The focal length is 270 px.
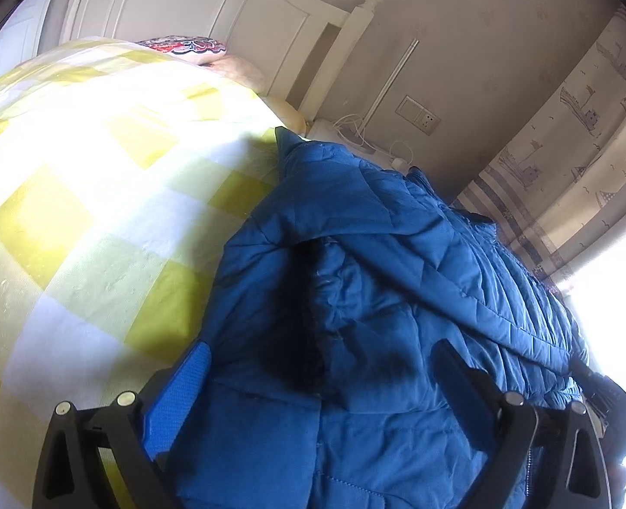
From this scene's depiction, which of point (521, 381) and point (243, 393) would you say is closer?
point (243, 393)

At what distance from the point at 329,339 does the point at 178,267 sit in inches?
3.78

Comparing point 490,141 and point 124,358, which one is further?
point 490,141

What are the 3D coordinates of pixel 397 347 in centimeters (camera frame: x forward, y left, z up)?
(11.1, -3.8, -4.2)

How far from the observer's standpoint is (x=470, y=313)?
0.134 metres

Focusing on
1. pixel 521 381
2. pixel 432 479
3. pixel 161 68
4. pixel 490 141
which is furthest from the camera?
pixel 490 141

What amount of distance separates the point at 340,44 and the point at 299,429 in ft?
3.294

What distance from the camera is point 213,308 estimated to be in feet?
0.385

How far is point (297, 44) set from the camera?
2.377 ft

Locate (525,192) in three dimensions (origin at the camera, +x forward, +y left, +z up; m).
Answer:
(0.668, -0.704, 0.219)

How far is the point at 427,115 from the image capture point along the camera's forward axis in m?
0.872

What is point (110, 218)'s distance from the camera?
0.135 m

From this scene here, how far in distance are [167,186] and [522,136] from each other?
1017mm

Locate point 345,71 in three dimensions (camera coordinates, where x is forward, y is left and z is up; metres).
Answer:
(0.803, -0.112, 0.669)

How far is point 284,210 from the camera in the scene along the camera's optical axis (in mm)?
143

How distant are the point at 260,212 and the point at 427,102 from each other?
0.997 metres

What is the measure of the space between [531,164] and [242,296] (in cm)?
95.7

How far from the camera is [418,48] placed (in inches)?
27.38

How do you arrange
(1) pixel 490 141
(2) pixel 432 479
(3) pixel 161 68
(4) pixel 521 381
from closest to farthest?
(2) pixel 432 479, (4) pixel 521 381, (3) pixel 161 68, (1) pixel 490 141

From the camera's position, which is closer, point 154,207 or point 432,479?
point 432,479

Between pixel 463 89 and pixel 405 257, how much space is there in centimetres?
103.6

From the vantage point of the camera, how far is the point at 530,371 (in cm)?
15.2

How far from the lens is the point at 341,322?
0.376ft
